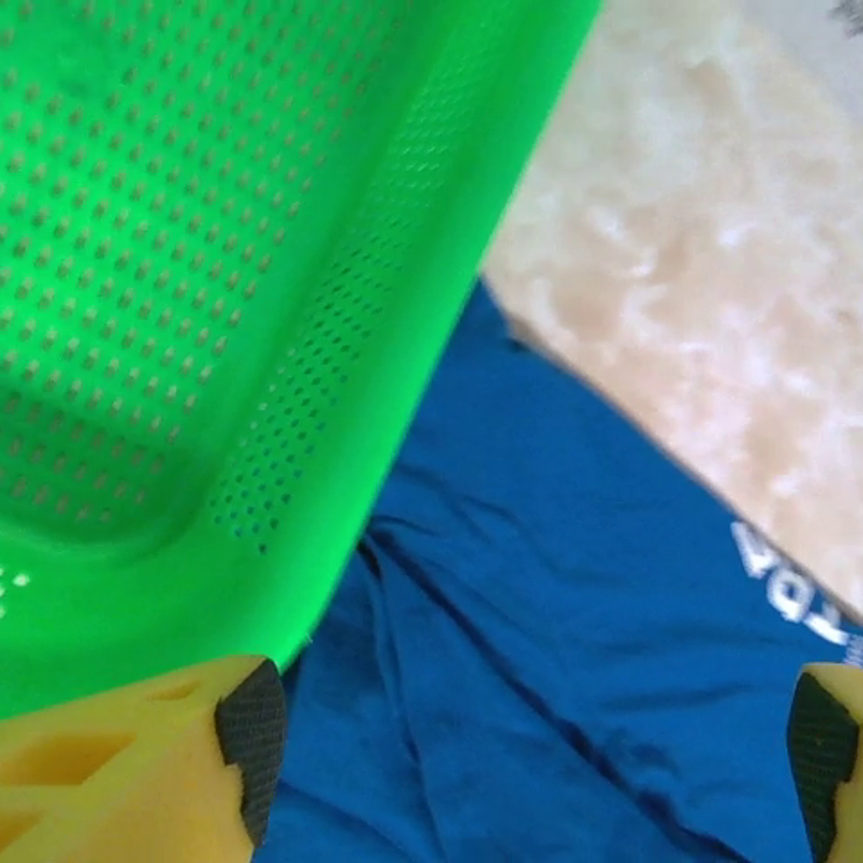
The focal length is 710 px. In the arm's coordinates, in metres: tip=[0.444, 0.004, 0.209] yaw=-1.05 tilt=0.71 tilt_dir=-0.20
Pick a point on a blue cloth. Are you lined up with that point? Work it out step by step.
Blue cloth: pixel (552, 664)
Going straight down, the gripper lands at: (346, 592)
Gap right in the image ~ 0.112 m
Gap up in the image ~ -0.052 m
Image right, in the arm's axes = (cos(yaw), sin(yaw)) = (cos(-1.05), sin(-1.05)) = (0.498, -0.867)
Image up, in the arm's axes = (-sin(yaw), cos(yaw)) = (0.867, 0.498)
Move = gap right * image right + gap up * image up = 0.112 * (0.498, -0.867) + (-0.052) * (0.867, 0.498) = (0.011, -0.123) m
Goal = tip + move = (0.444, 0.004) + (0.011, -0.123) = (0.455, -0.119) m
Distance to move = sqrt(0.011**2 + (-0.123)**2) = 0.123 m
Lined up (within 0.02 m)? 0.123 >= 0.02, so no
